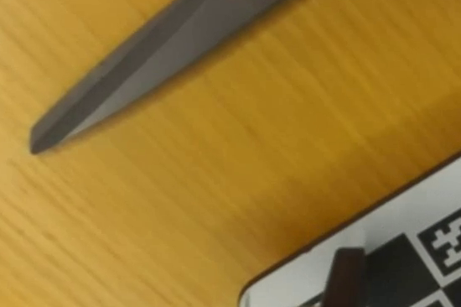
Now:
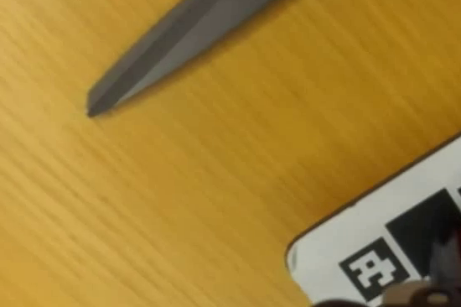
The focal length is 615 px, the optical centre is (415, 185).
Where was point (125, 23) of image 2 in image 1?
[71, 57]
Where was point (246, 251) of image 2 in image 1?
[201, 290]
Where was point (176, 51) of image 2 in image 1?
[125, 89]
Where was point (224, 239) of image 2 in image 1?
[177, 278]
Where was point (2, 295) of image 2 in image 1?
out of view
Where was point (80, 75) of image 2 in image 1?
[24, 109]
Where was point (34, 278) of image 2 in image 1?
out of view
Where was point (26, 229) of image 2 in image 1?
out of view
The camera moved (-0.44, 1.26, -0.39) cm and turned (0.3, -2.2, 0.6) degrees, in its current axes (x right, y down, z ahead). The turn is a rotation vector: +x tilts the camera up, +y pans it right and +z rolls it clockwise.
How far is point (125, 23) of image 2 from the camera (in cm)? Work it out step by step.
Same point in image 1: (71, 57)
Lens distortion: small
Corrected for the turn = (71, 57) rotated by (-0.3, 2.2, -0.6) degrees = (100, 66)
Parallax in y = 66 − 23 = 43 px
Pixels from centre = 66 − 185 = -119 px
Depth = (focal length × move down − pixels from centre × move ahead) ÷ parallax = (615 × 1.26 − (-119) × (-0.39)) ÷ 43 = (774.9 − 46.41) ÷ 43 = 728.49 ÷ 43 = 16.9 cm
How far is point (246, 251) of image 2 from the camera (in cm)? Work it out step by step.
Same point in image 1: (201, 290)
Lens distortion: small
Corrected for the turn = (201, 290) rotated by (-0.3, 2.2, -0.6) degrees = (228, 294)
Parallax in y = 294 − 251 = 43 px
Pixels from centre = 294 − 185 = 109 px
Depth = (focal length × move down − pixels from centre × move ahead) ÷ parallax = (615 × 1.26 − 109 × (-0.39)) ÷ 43 = (774.9 − (-42.51)) ÷ 43 = 817.41 ÷ 43 = 19.0 cm
